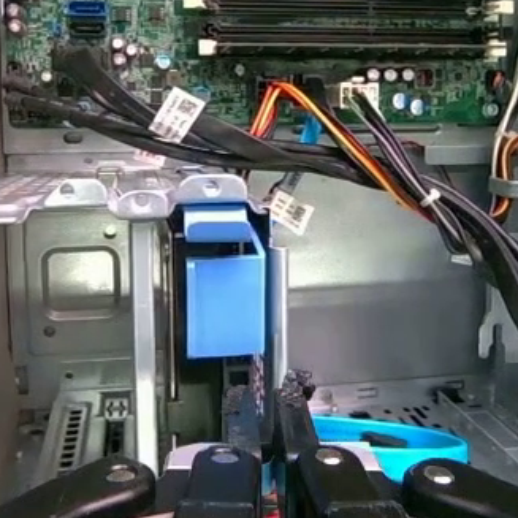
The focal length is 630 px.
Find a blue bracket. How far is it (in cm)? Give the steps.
Position in the image: (224, 319)
Edges: (224, 204), (227, 355)
Apparent size = sqrt((227 - 224)^2 + (355 - 204)^2) = 151 px
Actual size ≈ 3.9 cm
Depth = focal length * actual size / apparent size = 630 * 3.9 / 151 = 16.3 cm
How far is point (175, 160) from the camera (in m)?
0.26
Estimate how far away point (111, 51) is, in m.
0.29
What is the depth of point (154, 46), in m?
0.29
